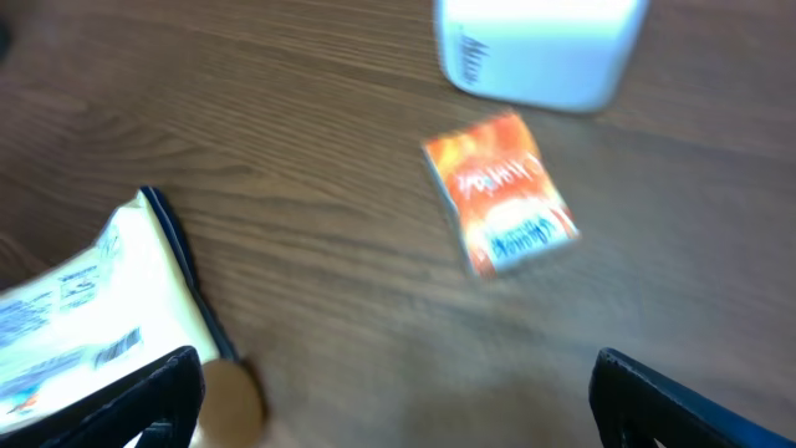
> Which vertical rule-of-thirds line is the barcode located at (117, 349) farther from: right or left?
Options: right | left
right
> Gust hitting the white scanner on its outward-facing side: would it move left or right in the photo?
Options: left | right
left
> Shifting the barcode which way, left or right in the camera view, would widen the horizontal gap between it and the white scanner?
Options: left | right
left
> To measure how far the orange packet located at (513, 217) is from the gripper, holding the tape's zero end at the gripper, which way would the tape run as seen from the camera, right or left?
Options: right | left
right
